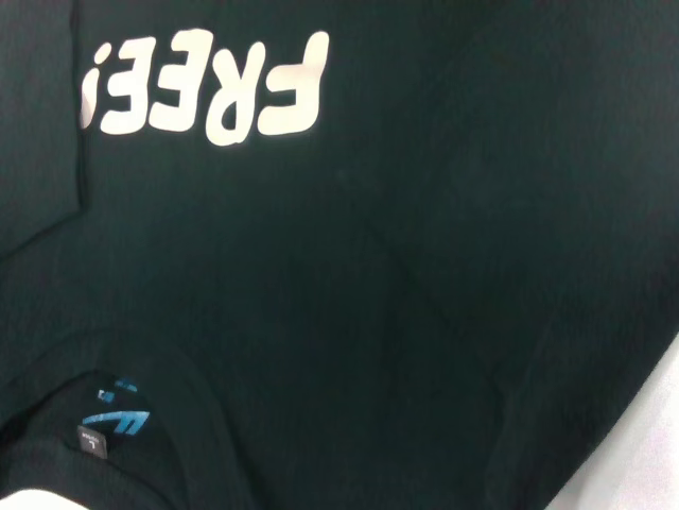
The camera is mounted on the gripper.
Q1. depth from camera for the point at 382,276
A1. 0.245 meters

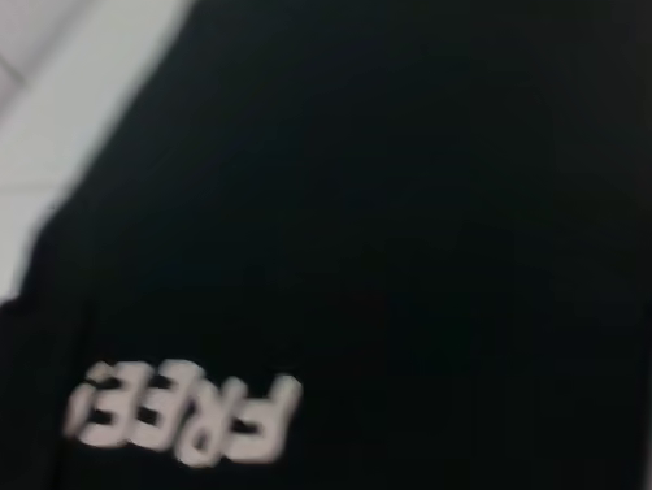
Q2. depth from camera for the point at 22,423
A2. 0.505 meters

